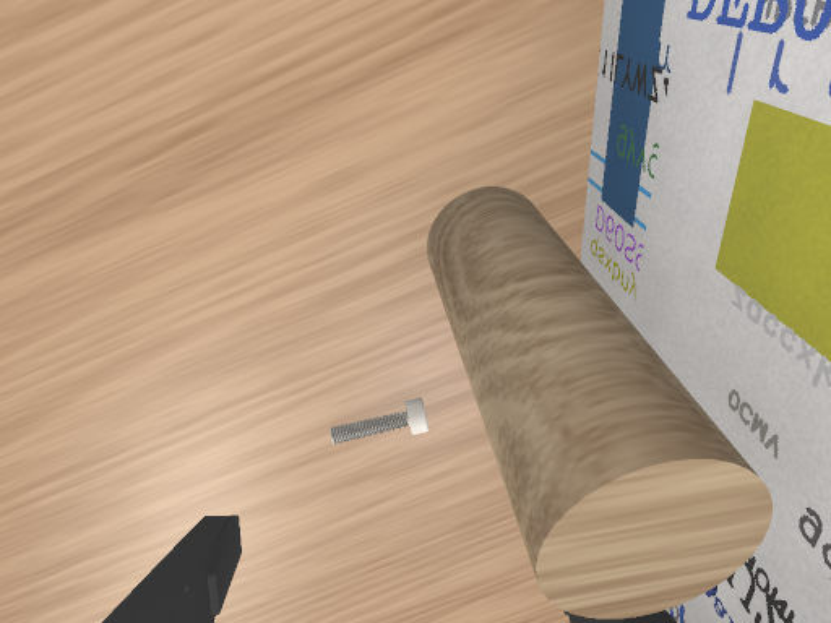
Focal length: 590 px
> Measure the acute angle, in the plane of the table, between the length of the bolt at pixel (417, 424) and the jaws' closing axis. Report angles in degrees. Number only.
12
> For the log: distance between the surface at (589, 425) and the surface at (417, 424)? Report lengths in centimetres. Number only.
9
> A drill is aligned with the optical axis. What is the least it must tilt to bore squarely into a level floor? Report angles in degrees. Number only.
32
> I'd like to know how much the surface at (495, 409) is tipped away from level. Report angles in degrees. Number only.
90
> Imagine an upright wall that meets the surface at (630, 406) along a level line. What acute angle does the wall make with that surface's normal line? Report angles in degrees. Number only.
90
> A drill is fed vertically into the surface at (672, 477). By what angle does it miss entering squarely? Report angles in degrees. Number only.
0
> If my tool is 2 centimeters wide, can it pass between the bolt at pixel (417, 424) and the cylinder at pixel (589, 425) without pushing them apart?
yes
